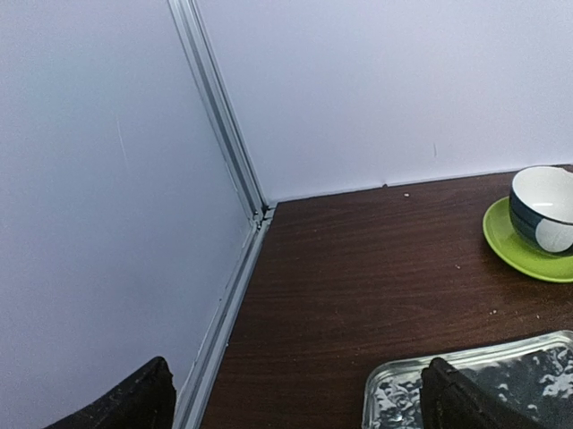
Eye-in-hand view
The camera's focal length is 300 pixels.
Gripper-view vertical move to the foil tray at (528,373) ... down
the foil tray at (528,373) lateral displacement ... right: 7 inches
